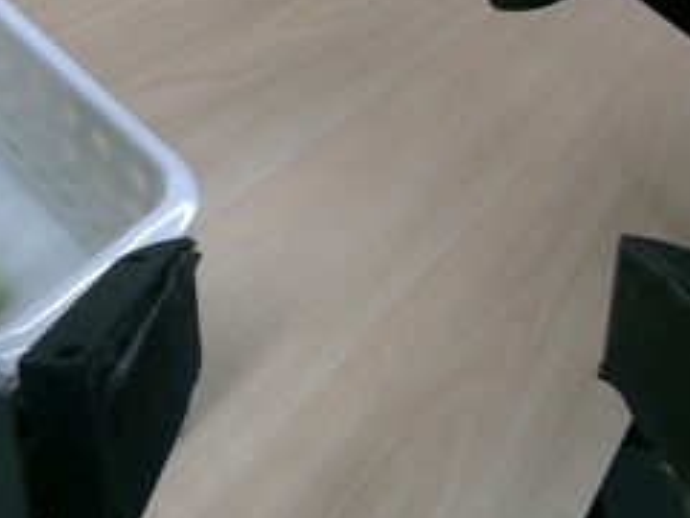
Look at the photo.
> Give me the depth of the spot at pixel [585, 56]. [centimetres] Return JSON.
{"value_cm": 40}
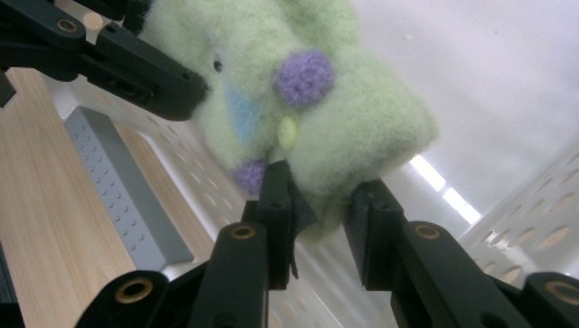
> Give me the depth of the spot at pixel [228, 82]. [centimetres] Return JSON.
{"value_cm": 9}
